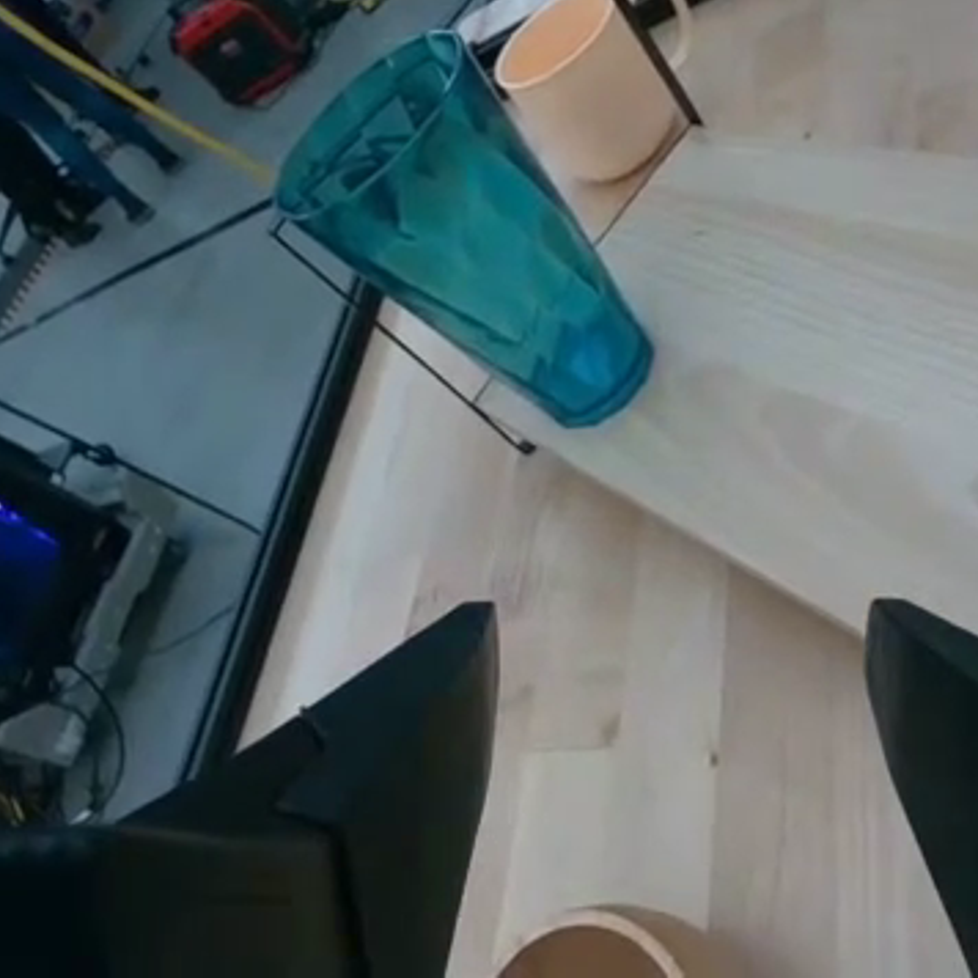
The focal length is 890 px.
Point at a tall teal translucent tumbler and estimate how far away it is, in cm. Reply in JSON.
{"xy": [413, 185], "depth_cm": 29.2}
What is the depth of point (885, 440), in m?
0.318
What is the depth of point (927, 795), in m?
0.091
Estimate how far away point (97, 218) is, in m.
4.046
